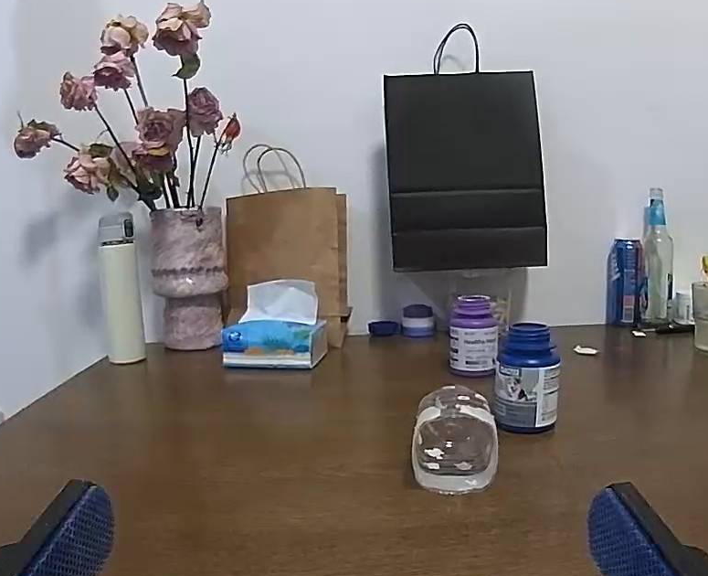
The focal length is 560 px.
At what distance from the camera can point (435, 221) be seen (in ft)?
2.884

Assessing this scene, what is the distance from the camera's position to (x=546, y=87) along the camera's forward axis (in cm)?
96.9

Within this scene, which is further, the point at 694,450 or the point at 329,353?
the point at 329,353

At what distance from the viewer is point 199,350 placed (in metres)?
0.916

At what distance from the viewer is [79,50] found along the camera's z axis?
945 mm

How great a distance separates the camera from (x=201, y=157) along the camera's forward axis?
0.976 metres

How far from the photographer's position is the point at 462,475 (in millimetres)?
396

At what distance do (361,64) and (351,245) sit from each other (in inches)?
13.03

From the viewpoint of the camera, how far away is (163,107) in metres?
0.963

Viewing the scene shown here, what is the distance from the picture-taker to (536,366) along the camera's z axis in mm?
492

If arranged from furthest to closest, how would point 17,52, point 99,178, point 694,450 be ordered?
point 17,52 > point 99,178 > point 694,450

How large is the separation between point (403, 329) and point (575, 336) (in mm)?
305

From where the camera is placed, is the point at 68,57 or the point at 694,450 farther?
the point at 68,57

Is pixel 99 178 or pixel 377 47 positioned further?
pixel 377 47

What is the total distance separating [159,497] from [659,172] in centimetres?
104.3

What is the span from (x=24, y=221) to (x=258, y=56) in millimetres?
562

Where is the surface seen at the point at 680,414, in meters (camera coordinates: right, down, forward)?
(0.347, 0.129, 0.514)

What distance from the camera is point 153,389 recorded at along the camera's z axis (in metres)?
0.685

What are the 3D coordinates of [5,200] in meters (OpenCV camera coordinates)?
(-0.704, -0.187, 0.976)

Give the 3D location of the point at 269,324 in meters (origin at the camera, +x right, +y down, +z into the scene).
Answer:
(-0.119, 0.050, 0.791)

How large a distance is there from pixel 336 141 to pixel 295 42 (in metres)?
0.203

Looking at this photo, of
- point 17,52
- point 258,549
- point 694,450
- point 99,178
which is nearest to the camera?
point 258,549

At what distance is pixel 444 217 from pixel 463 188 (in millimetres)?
55
